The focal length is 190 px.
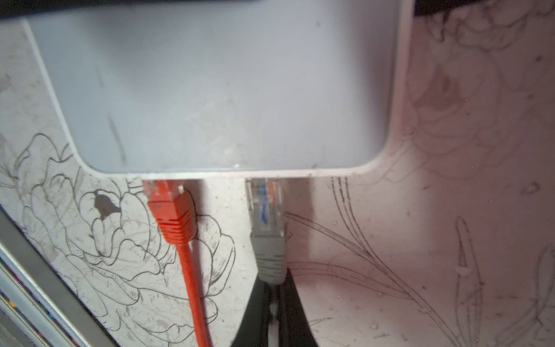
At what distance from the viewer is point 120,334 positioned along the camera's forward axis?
0.14 metres

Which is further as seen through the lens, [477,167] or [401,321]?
[401,321]

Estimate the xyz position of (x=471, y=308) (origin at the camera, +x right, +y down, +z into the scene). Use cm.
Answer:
(8.7, 5.7, 8.5)

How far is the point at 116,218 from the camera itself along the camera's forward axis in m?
0.10

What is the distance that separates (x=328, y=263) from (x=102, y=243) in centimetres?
12.5

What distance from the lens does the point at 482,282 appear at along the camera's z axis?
0.264ft

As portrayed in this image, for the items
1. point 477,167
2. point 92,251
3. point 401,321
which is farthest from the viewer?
point 92,251

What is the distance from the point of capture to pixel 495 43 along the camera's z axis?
57mm

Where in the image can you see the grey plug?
(266, 216)

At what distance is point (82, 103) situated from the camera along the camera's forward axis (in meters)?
0.06

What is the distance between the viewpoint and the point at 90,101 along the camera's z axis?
61mm

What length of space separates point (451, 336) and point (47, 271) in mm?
251

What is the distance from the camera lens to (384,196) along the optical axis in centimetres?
7.6

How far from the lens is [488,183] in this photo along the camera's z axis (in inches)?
2.71

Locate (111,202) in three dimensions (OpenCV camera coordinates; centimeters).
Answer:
(-8.4, 1.7, 10.2)

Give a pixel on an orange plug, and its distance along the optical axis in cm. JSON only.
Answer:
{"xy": [170, 207], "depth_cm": 8.2}

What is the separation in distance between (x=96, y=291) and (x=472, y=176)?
208mm

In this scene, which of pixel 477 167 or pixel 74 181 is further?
pixel 74 181

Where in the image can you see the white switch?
(225, 90)

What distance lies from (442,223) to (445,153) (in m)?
0.03
